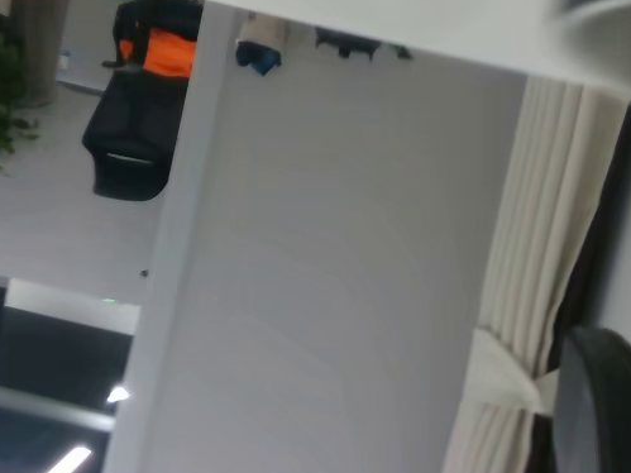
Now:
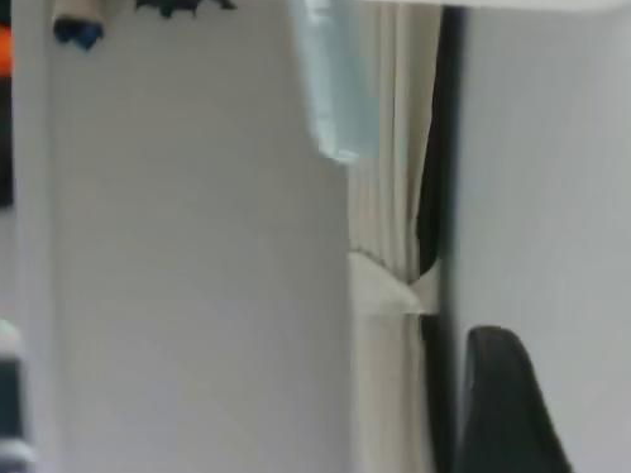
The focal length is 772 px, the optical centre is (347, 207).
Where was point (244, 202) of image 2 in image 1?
[377, 251]
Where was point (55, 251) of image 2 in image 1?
[189, 258]
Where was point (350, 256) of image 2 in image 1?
[476, 332]
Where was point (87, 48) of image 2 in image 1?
[263, 73]
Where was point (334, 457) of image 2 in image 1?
out of view
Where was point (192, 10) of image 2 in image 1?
[369, 54]
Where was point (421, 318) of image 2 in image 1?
[536, 418]
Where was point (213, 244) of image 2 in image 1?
[337, 286]
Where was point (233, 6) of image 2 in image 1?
[410, 57]
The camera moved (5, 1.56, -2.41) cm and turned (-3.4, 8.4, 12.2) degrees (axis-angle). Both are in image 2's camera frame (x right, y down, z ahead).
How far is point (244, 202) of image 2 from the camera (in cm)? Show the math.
In image 1: (377, 251)
Lens distortion: small
Corrected for the turn = (377, 251) rotated by (3.4, -8.4, -12.2) degrees = (268, 210)
Parallax in x = 268 − 244 = 24 px
Pixels from centre = 268 − 347 = -79 px
Depth = (focal length × move right − pixels from centre × move ahead) ÷ parallax = (772 × 5 − (-79) × (-2.41)) ÷ 24 = (3860 − 190.39) ÷ 24 = 3669.61 ÷ 24 = 152.9 cm
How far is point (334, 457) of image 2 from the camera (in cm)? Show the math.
In image 1: out of view, so can't triangulate
Depth ≈ 155.2 cm
